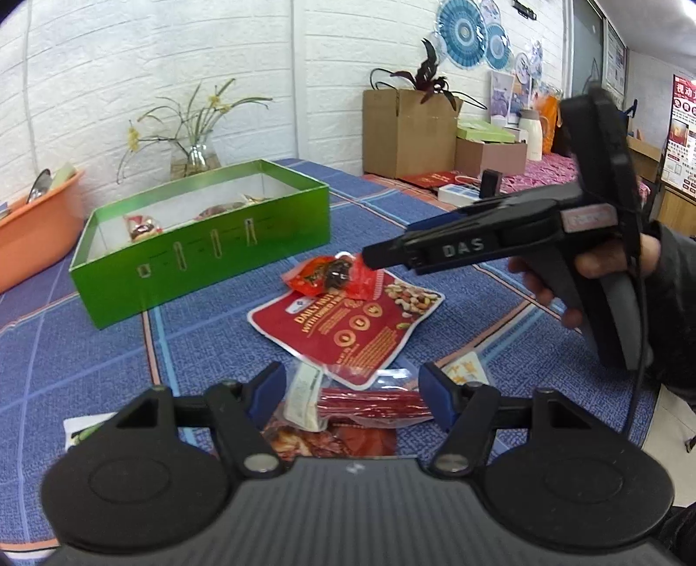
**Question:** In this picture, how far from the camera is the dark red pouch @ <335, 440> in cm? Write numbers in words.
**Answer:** Seventeen centimetres

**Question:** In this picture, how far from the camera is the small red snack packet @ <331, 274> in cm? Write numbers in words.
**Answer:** Twenty-eight centimetres

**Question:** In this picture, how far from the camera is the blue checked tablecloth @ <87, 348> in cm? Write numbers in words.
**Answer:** Twenty-two centimetres

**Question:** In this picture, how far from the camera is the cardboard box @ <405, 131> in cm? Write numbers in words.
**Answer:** Seventy-seven centimetres

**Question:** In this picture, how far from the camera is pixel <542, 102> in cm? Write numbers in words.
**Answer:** One hundred thirty centimetres

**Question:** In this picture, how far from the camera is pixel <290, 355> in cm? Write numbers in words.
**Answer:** Twenty-three centimetres

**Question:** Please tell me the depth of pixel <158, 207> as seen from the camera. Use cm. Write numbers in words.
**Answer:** Forty centimetres

